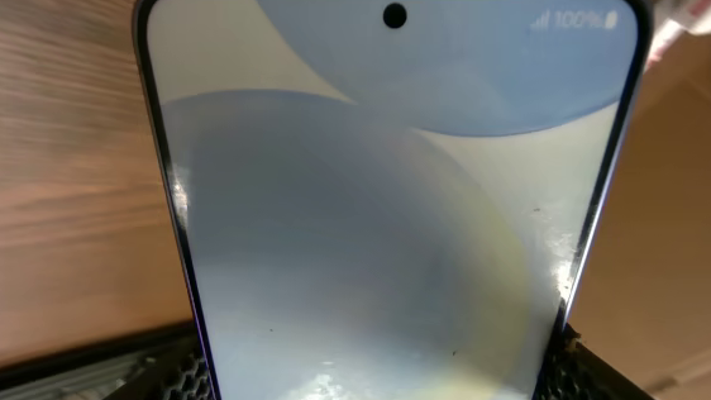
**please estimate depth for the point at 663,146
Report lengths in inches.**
around 30.9 in

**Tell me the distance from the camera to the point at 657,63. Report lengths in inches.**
around 24.4 in

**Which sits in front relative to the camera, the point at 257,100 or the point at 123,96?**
the point at 257,100

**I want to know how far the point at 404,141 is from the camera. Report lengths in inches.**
around 2.6 in

